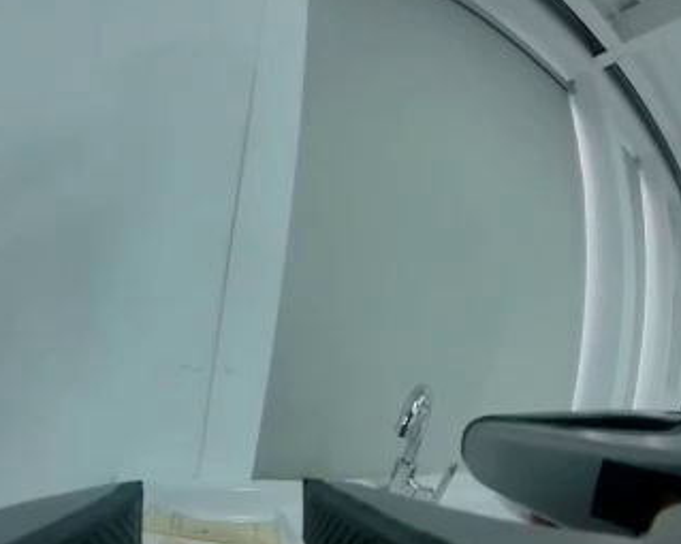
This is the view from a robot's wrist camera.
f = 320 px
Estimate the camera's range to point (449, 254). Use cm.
97.2
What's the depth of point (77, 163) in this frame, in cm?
38.8
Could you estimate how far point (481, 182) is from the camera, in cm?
109.2
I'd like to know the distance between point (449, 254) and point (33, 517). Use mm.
1015
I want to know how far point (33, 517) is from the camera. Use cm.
3.4
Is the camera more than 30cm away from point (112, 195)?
yes
